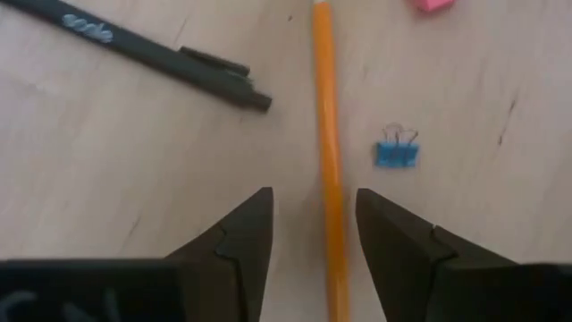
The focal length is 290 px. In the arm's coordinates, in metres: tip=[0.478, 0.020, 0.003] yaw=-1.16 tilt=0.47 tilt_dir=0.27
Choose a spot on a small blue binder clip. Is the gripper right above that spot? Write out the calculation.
Small blue binder clip: at (395, 152)
Spot straight below the gripper: (311, 208)
Error right in the image: about 0.032 m
Error up in the image: about 0.022 m
Image right, in the arm's axes = (cos(yaw), sin(yaw)) = (cos(-1.16), sin(-1.16)) = (0.399, -0.917)
Image up, in the arm's axes = (-sin(yaw), cos(yaw)) = (0.917, 0.399)
Move = error right * image right + error up * image up = 0.032 * (0.399, -0.917) + 0.022 * (0.917, 0.399) = (0.033, -0.021) m
Target = tip + move = (0.478, 0.020) + (0.033, -0.021) = (0.511, -0.001) m
Length of the move = sqrt(0.033^2 + (-0.021)^2) = 0.039 m
Lined up (within 0.02 m)? 0.039 >= 0.02, so no
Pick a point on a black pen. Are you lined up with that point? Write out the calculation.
Black pen: at (153, 52)
Spot straight below the gripper: (311, 208)
Error right in the image: about -0.058 m
Error up in the image: about 0.057 m
Image right, in the arm's axes = (cos(yaw), sin(yaw)) = (cos(-1.16), sin(-1.16)) = (0.399, -0.917)
Image up, in the arm's axes = (-sin(yaw), cos(yaw)) = (0.917, 0.399)
Move = error right * image right + error up * image up = -0.058 * (0.399, -0.917) + 0.057 * (0.917, 0.399) = (0.029, 0.076) m
Target = tip + move = (0.478, 0.020) + (0.029, 0.076) = (0.507, 0.096) m
Length of the move = sqrt(0.029^2 + 0.076^2) = 0.081 m
Lined up (within 0.02 m)? 0.081 >= 0.02, so no
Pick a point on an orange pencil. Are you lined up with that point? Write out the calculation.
Orange pencil: at (328, 134)
Spot straight below the gripper: (311, 208)
Error right in the image: about 0.006 m
Error up in the image: about 0.028 m
Image right, in the arm's axes = (cos(yaw), sin(yaw)) = (cos(-1.16), sin(-1.16)) = (0.399, -0.917)
Image up, in the arm's axes = (-sin(yaw), cos(yaw)) = (0.917, 0.399)
Move = error right * image right + error up * image up = 0.006 * (0.399, -0.917) + 0.028 * (0.917, 0.399) = (0.028, 0.006) m
Target = tip + move = (0.478, 0.020) + (0.028, 0.006) = (0.506, 0.026) m
Length of the move = sqrt(0.028^2 + 0.006^2) = 0.029 m
Lined up (within 0.02 m)? 0.029 >= 0.02, so no
